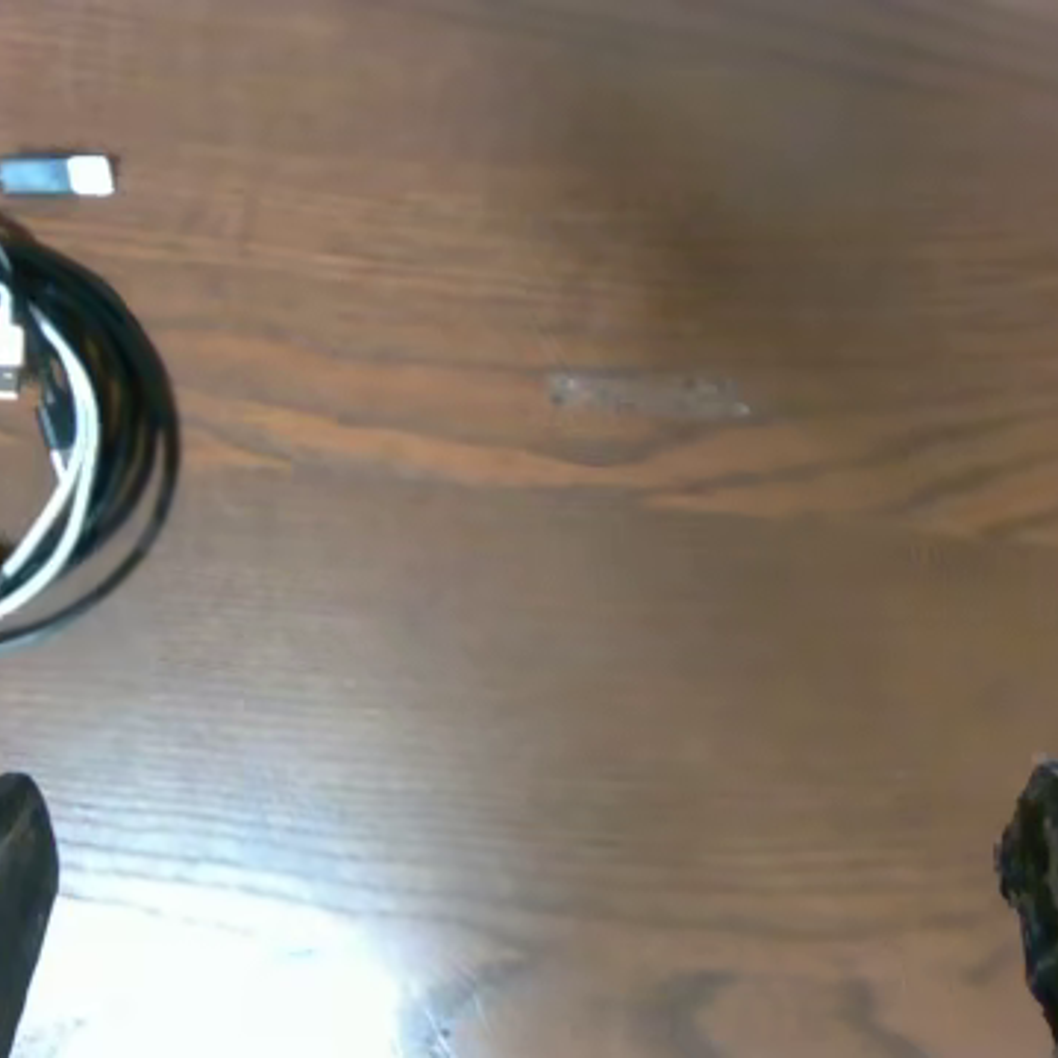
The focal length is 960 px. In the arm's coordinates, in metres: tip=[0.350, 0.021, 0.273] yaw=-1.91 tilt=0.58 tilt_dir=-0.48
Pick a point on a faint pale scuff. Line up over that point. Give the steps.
Faint pale scuff: at (653, 395)
Going straight down, the gripper lands at: (448, 719)
Error right in the picture ≈ 0.081 m
Error up in the picture ≈ 0.130 m
Picture right, in the arm's axes = (cos(yaw), sin(yaw)) = (cos(-1.91), sin(-1.91)) = (-0.333, -0.943)
Picture up, in the arm's axes = (-sin(yaw), cos(yaw)) = (0.943, -0.333)
Move = error right * picture right + error up * picture up = 0.081 * (-0.333, -0.943) + 0.130 * (0.943, -0.333) = (0.096, -0.120) m
New position = tip + move = (0.350, 0.021) + (0.096, -0.120) = (0.446, -0.099) m
Distance to move = sqrt(0.096^2 + (-0.120)^2) = 0.154 m
Lined up before moving (within 0.02 m)? 0.154 >= 0.02, so no
